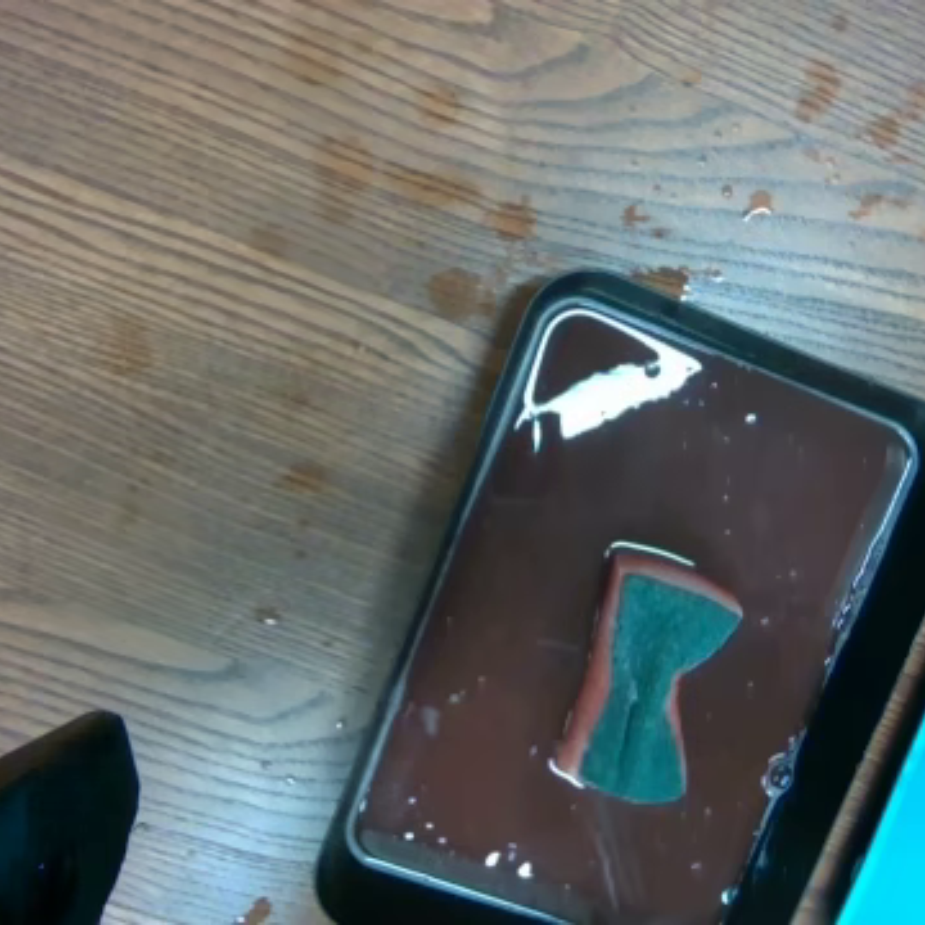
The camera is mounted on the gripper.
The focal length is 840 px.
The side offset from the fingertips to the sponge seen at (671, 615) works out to 52 millimetres to the right.
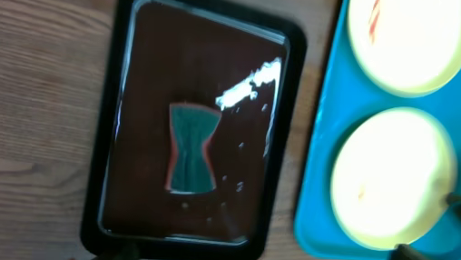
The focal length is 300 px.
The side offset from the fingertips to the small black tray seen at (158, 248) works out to 118 millimetres to the left.
